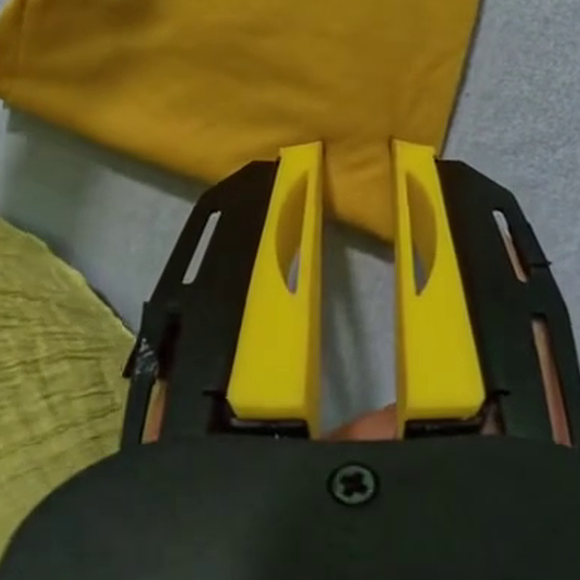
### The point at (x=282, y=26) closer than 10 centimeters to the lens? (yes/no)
no

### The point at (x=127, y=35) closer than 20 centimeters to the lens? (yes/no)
no

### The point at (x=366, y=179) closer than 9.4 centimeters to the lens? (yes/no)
no

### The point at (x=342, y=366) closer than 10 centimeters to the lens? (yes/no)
no

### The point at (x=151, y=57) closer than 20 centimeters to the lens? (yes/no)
no

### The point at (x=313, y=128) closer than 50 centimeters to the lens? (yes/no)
yes

